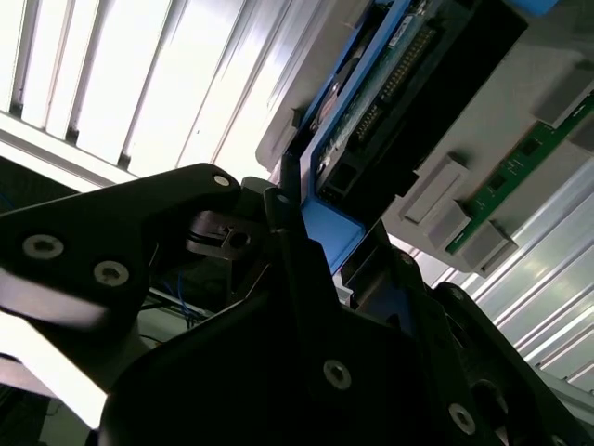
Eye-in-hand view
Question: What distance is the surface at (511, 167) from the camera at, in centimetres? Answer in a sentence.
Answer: The distance between the lens and the surface at (511, 167) is 24.8 cm.

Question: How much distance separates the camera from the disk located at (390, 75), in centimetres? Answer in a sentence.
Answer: From the viewpoint of this photo, the disk located at (390, 75) is 10.2 cm away.

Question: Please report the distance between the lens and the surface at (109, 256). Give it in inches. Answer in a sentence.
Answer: The surface at (109, 256) has a depth from the camera of 2.7 in.

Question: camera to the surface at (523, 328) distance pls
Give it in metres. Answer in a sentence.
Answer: Relative to the camera, the surface at (523, 328) sits at a depth of 0.348 m.

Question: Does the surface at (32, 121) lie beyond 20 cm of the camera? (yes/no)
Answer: Yes.

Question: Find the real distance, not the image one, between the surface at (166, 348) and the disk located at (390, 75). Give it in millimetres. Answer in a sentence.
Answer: The distance of the surface at (166, 348) from the disk located at (390, 75) is about 88 mm.

